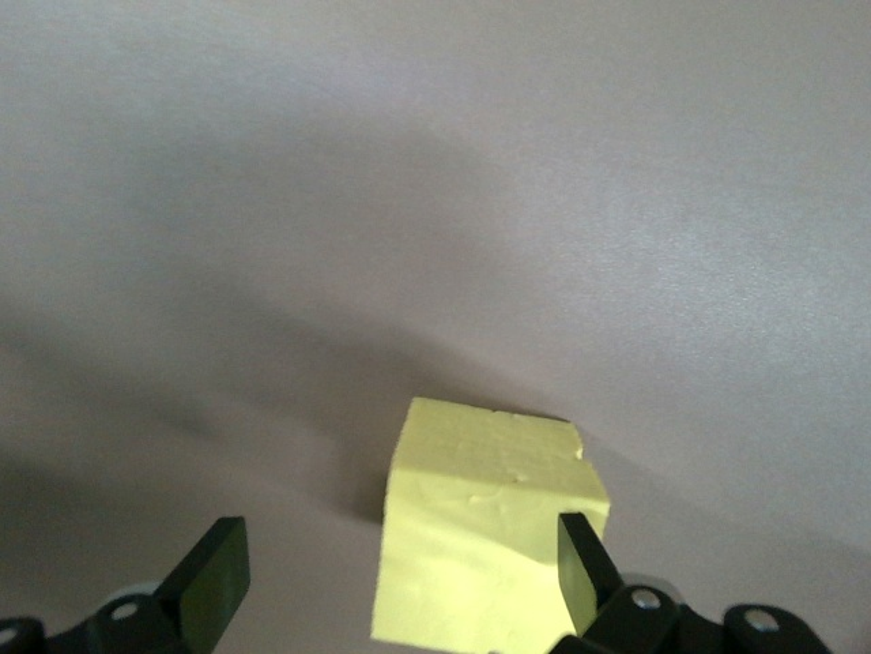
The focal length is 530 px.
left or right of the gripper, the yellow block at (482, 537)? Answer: From the hand's current position, the yellow block at (482, 537) is to the right.
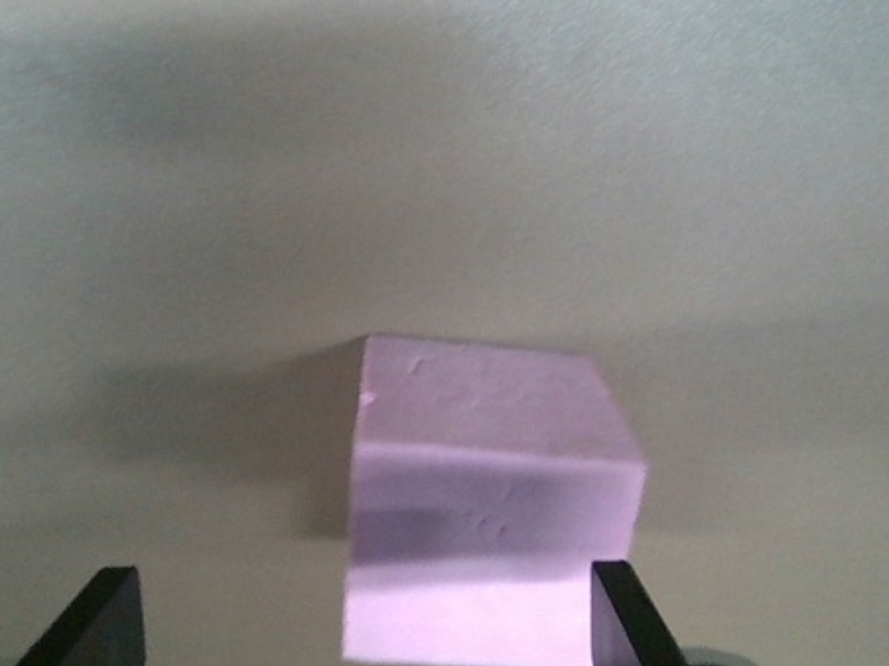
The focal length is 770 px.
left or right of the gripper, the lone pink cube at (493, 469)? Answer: From the hand's current position, the lone pink cube at (493, 469) is to the right.
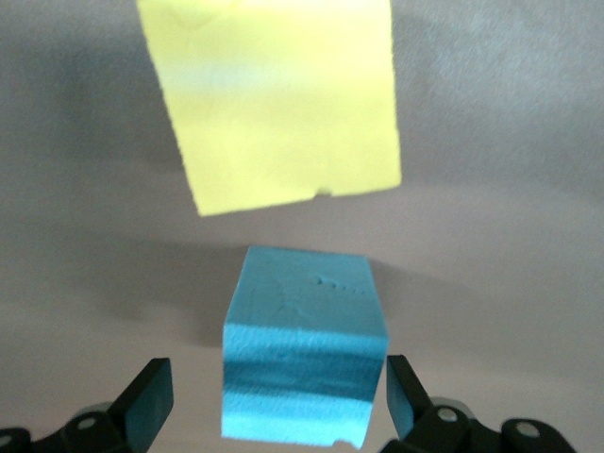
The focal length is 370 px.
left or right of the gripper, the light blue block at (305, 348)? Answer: From the hand's current position, the light blue block at (305, 348) is to the right.
